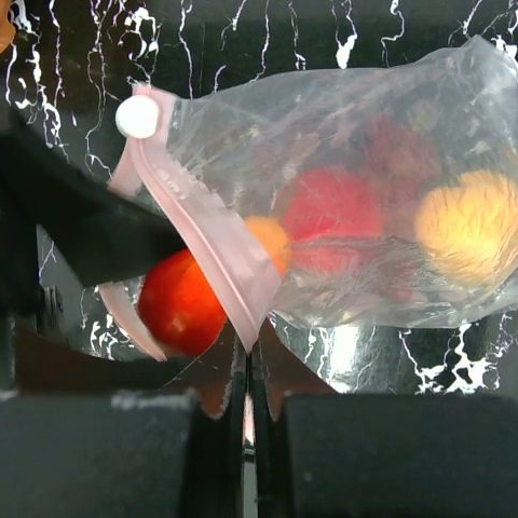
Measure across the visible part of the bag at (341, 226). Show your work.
Real size ~ 21.9 cm
Edges: (319, 70), (355, 319)
Size in the image = sqrt((355 - 319)**2 + (319 - 70)**2) = 252 px
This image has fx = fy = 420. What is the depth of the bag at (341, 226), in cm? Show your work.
Depth = focal length * real size / size in the image = 420 * 21.9 / 252 = 36.5 cm
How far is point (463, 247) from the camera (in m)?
0.336
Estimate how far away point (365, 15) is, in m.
0.346
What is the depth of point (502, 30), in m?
0.326
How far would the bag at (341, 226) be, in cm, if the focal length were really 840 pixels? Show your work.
Depth = focal length * real size / size in the image = 840 * 21.9 / 252 = 73.0 cm
